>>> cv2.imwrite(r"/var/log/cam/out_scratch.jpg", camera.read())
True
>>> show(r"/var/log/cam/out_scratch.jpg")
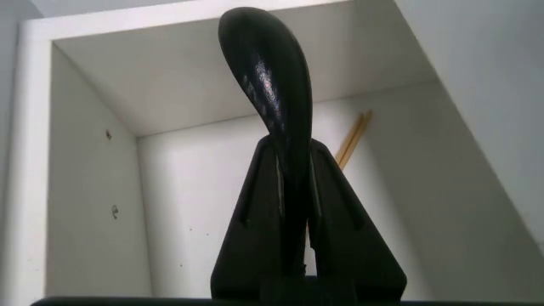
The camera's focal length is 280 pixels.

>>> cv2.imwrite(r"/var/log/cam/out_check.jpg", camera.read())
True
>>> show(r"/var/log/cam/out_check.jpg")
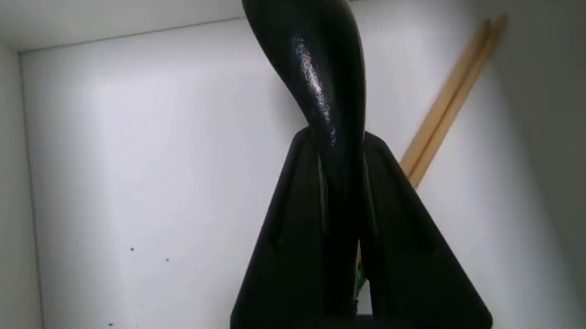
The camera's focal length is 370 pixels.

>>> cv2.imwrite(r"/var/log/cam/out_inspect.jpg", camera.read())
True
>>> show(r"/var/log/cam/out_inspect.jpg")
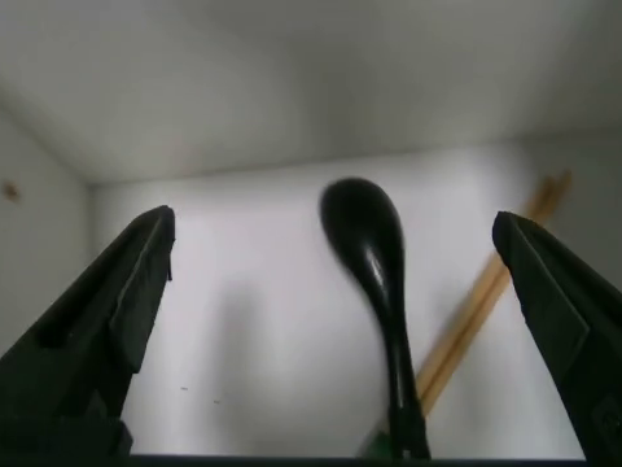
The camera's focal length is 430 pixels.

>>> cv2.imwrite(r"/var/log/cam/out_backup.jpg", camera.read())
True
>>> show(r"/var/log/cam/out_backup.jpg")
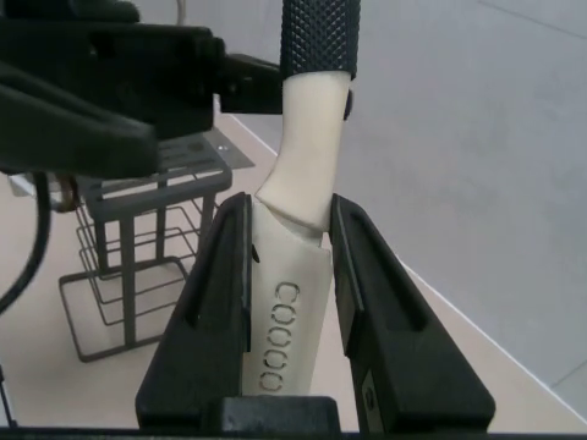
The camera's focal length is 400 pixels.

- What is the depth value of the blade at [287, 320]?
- 11.9 cm
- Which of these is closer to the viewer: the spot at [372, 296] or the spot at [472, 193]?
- the spot at [372, 296]
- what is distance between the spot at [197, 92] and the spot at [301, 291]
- 10.8 cm
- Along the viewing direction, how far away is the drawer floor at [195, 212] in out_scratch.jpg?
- 26.6 cm
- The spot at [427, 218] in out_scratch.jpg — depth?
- 27.5 cm
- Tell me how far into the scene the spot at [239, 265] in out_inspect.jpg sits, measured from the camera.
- 21.0 cm
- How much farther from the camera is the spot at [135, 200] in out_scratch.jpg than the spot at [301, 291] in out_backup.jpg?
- 13.0 cm
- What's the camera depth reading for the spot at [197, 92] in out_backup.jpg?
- 17.7 cm
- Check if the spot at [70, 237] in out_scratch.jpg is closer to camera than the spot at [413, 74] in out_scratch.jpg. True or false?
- true
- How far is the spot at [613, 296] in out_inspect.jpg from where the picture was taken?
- 8.5 cm
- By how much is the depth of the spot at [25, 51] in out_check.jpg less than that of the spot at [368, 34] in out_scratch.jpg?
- 4.0 cm
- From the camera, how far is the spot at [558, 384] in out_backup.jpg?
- 54.8 cm
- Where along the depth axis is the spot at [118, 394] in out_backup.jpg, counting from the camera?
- 39.3 cm
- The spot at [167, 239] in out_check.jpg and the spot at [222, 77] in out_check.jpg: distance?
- 8.3 cm
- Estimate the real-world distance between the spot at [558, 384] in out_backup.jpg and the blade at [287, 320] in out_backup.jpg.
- 58.1 cm
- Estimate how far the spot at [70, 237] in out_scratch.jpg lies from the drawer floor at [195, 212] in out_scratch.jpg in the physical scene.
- 12.1 cm
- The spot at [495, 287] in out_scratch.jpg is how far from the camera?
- 25.4 cm
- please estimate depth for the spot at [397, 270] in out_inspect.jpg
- 19.7 cm
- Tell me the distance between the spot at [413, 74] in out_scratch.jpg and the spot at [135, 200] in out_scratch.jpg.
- 30.6 cm
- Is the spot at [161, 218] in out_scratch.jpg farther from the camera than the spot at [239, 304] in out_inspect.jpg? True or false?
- true
